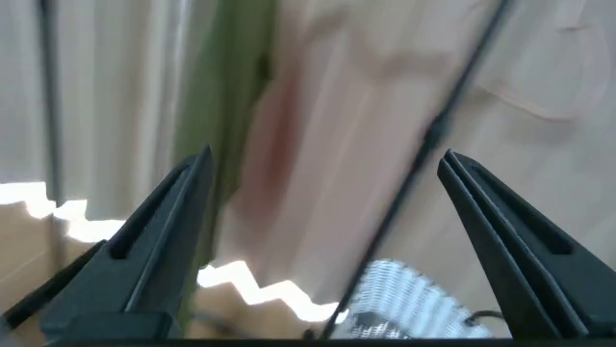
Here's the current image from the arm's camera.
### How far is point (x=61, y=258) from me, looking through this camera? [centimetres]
approximately 87 centimetres

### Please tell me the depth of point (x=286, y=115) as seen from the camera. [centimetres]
approximately 77 centimetres

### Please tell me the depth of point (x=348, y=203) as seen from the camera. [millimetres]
approximately 872 millimetres

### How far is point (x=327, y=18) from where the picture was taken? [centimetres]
approximately 65 centimetres

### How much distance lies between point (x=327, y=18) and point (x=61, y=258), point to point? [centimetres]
approximately 96 centimetres

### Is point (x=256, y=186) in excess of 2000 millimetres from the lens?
no

